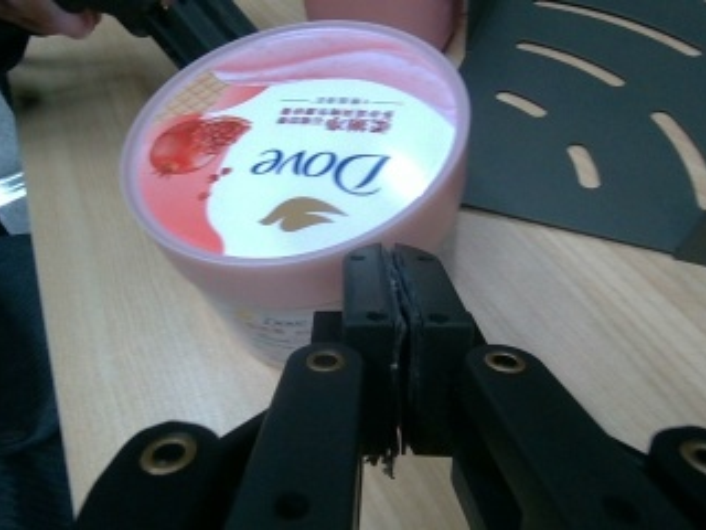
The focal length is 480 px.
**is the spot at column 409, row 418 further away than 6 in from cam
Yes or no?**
No

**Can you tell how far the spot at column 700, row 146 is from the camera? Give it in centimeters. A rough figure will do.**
19 cm

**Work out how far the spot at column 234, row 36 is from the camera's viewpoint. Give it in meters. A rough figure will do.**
0.21 m

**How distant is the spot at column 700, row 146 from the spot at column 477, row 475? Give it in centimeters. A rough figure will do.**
19 cm

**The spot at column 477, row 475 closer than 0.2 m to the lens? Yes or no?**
Yes

